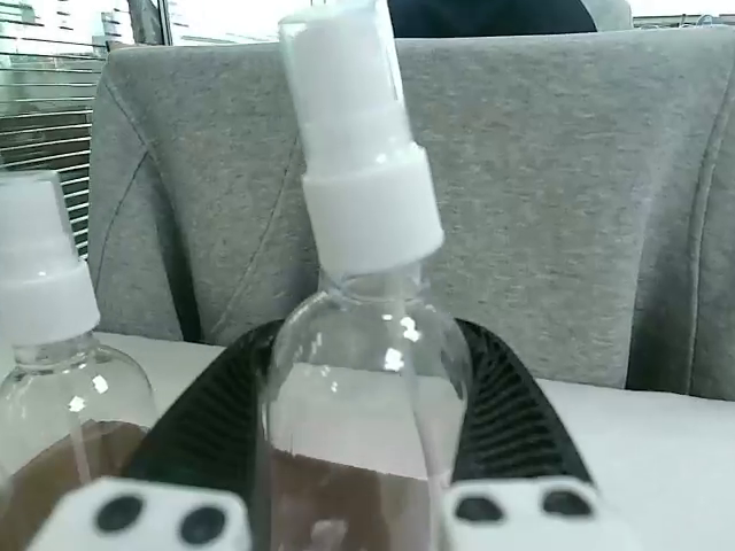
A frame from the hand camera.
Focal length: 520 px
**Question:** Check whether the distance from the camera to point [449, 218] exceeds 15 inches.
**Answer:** no

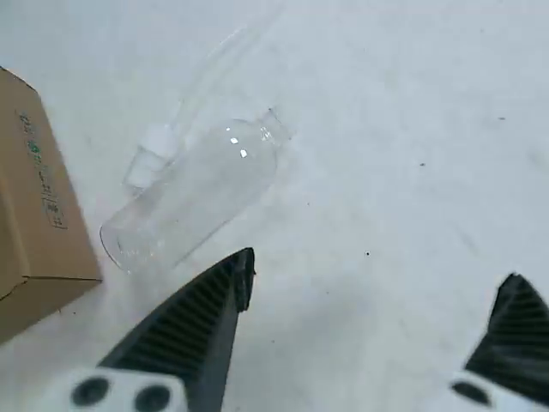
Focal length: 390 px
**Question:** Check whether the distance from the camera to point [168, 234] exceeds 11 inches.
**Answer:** no

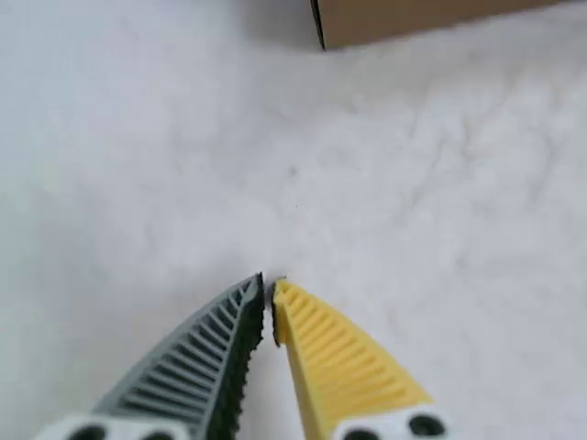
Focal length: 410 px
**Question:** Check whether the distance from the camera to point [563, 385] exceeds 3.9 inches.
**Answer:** yes

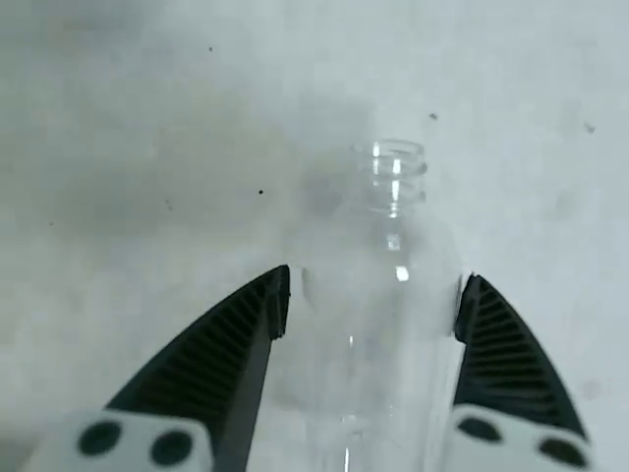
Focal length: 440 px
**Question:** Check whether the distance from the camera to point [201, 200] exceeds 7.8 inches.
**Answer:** no

